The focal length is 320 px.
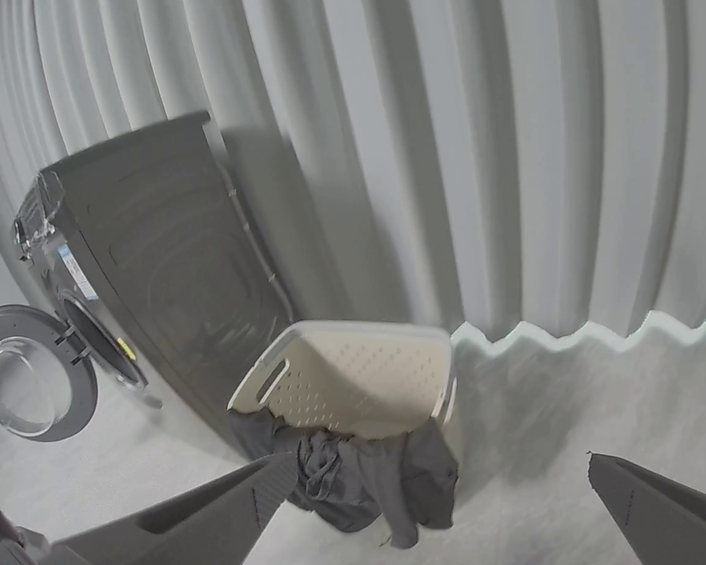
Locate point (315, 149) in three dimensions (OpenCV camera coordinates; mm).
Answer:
(-104, -333, 786)

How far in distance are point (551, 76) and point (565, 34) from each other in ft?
0.297

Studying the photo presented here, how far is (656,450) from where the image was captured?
1.412 feet

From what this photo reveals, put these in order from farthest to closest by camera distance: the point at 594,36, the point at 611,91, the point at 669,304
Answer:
the point at 669,304, the point at 611,91, the point at 594,36

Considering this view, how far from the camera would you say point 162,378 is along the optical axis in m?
0.609

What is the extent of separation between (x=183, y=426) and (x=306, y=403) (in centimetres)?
40.2

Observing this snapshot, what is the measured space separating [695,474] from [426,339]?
0.677 metres

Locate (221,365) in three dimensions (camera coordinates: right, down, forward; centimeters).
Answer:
(-31.5, 19.0, 73.5)

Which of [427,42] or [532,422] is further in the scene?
[532,422]

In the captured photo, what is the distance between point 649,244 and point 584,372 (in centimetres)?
39.0

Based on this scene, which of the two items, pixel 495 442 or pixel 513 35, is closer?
pixel 513 35

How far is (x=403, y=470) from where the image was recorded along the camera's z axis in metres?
0.341

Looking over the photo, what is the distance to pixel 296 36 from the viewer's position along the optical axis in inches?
25.95

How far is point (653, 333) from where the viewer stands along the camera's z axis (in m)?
0.673

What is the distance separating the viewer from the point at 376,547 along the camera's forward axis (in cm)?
54.4

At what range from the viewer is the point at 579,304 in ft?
2.377

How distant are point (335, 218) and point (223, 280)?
330 millimetres

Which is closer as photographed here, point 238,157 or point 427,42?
point 427,42

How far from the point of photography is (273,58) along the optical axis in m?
0.676

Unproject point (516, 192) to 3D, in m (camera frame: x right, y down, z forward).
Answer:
(0.384, -0.225, 0.678)

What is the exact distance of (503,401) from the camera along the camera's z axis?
28.76 inches

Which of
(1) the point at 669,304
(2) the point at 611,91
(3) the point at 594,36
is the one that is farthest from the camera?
(1) the point at 669,304

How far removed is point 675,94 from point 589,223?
361mm
